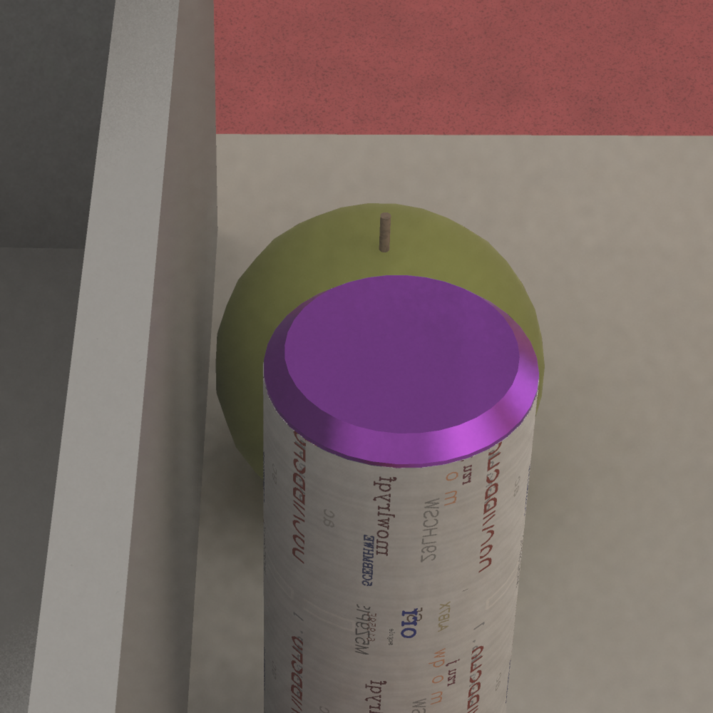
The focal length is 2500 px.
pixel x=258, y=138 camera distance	29 inches
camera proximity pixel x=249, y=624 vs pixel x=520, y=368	pixel x=520, y=368
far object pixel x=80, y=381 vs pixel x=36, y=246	pixel x=36, y=246
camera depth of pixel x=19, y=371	26 inches
